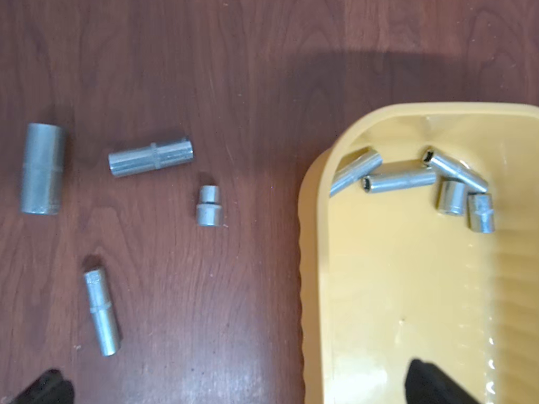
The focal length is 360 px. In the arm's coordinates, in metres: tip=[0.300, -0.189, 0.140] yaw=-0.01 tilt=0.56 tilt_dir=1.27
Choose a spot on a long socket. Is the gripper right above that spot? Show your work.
Long socket: pixel (101, 308)
Spot straight below the gripper: (207, 275)
Gap right in the image ≈ -0.061 m
Gap up in the image ≈ -0.013 m
Image right, in the arm's axes = (cos(yaw), sin(yaw)) = (cos(-0.01), sin(-0.01)) = (1.000, -0.010)
Image up, in the arm's axes = (-sin(yaw), cos(yaw)) = (0.010, 1.000)
Move = gap right · image right + gap up · image up = -0.061 · (1.000, -0.010) + (-0.013) · (0.010, 1.000) = (-0.061, -0.012) m
Target = tip + move = (0.300, -0.189) + (-0.061, -0.012) = (0.239, -0.201) m
Length of the move = √((-0.061)² + (-0.012)²) = 0.062 m
Lined up (within 0.02 m)? 0.062 ≥ 0.02, so no
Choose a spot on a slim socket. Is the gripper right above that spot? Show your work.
Slim socket: pixel (442, 163)
Spot straight below the gripper: (207, 275)
Gap right in the image ≈ 0.155 m
Gap up in the image ≈ 0.066 m
Image right, in the arm's axes = (cos(yaw), sin(yaw)) = (cos(-0.01), sin(-0.01)) = (1.000, -0.010)
Image up, in the arm's axes = (-sin(yaw), cos(yaw)) = (0.010, 1.000)
Move = gap right · image right + gap up · image up = 0.155 · (1.000, -0.010) + 0.066 · (0.010, 1.000) = (0.156, 0.064) m
Target = tip + move = (0.300, -0.189) + (0.156, 0.064) = (0.456, -0.125) m
Length of the move = √(0.156² + 0.064²) = 0.169 m
Lined up (within 0.02 m)? 0.169 ≥ 0.02, so no
